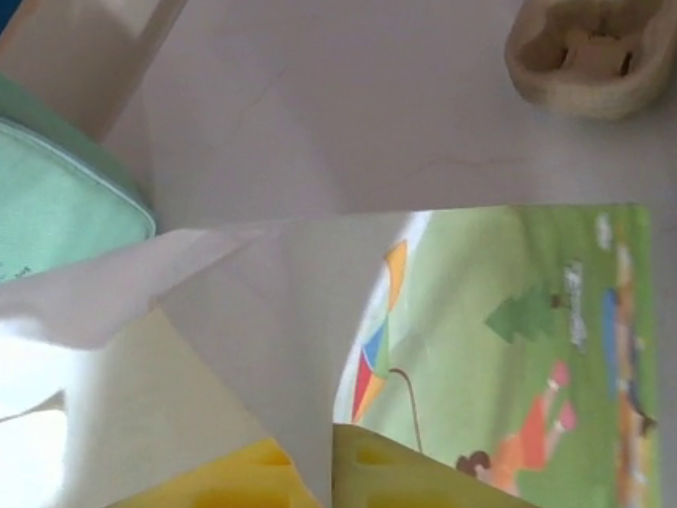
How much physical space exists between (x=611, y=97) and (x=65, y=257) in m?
0.464

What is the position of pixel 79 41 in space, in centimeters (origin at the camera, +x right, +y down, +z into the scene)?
(-31.7, -26.0, 73.8)

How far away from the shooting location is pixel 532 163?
47.4cm

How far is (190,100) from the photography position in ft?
2.223

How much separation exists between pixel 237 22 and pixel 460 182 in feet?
1.178

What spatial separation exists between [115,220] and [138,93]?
0.232 metres

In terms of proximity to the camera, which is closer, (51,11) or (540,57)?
(540,57)

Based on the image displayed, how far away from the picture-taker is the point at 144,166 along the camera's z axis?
0.666 metres

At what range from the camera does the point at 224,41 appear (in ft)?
2.272

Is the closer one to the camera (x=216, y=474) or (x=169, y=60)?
(x=216, y=474)

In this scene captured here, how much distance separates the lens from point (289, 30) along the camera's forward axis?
65.2 cm

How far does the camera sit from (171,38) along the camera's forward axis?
2.425ft

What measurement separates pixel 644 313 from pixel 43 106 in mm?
492

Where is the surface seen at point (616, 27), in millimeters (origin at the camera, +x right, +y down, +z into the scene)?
(200, -163, 445)

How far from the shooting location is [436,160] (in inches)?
20.13

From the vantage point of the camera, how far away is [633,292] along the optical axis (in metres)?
0.399

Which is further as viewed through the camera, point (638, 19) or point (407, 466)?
point (638, 19)
